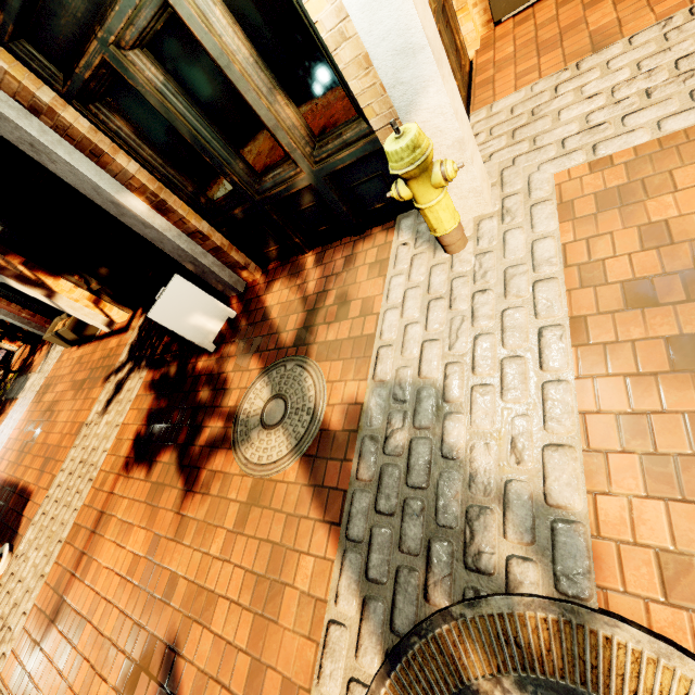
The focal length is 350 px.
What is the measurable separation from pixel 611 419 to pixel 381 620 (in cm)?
150

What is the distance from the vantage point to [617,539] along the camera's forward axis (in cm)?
145

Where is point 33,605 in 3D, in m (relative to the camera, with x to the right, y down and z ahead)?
(-3.38, 2.77, 3.74)

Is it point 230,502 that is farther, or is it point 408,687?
point 230,502

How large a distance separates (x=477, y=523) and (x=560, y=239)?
1.80 metres

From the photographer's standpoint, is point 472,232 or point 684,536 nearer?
point 684,536

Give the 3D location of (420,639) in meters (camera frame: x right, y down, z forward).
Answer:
(0.34, 1.36, 1.63)

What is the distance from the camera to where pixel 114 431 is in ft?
14.9

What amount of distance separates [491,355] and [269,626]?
2.12 metres

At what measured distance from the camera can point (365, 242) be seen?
11.2 ft

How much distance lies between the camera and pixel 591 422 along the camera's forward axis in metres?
1.68

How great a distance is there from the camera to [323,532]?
220cm

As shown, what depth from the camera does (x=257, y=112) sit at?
8.60ft

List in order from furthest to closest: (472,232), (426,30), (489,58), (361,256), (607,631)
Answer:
(489,58) > (361,256) > (472,232) > (426,30) > (607,631)

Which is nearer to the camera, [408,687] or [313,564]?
[408,687]

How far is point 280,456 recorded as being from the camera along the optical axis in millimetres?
2645

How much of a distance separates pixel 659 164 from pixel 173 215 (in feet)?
13.2

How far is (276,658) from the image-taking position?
200 cm

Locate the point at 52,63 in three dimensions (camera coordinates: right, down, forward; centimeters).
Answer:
(-227, -218, 267)

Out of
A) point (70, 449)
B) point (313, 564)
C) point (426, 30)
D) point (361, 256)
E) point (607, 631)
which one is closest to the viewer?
point (607, 631)

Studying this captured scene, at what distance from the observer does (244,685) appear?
2.04 metres

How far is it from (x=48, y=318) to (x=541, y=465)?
1147cm

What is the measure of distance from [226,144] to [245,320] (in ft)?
5.78
